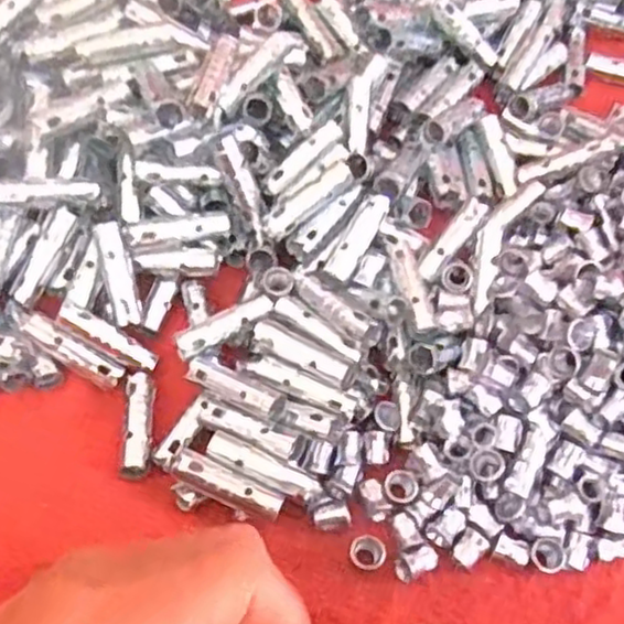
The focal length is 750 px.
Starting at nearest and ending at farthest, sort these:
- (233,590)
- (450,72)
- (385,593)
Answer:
1. (233,590)
2. (385,593)
3. (450,72)

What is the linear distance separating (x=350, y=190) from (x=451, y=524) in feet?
0.432

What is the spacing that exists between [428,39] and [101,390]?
0.212 m

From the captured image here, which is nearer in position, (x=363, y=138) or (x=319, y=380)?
(x=319, y=380)

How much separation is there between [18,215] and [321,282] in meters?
0.119

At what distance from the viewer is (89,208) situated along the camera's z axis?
0.305 m

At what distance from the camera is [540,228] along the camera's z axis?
0.309 m

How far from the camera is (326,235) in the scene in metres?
0.293

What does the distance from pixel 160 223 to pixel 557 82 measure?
0.647ft

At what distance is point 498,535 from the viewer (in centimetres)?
25.6

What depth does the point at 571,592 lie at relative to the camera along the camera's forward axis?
254mm

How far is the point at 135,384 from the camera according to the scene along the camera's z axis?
0.279 m

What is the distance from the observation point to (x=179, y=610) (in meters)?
0.168

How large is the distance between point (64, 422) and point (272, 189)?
0.395 feet

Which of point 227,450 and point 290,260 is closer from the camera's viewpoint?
point 227,450

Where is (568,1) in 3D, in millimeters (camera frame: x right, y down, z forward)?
(123, -148, 371)

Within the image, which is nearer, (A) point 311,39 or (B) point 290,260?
(B) point 290,260

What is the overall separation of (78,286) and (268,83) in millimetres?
112

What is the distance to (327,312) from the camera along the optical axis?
0.917 feet

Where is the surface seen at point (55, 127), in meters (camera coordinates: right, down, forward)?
(-0.097, -0.069, 0.288)

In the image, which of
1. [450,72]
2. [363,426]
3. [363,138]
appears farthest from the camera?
[450,72]

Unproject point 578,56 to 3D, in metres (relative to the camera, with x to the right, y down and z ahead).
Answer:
(0.126, -0.120, 0.365)

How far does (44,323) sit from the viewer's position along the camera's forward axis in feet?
0.913
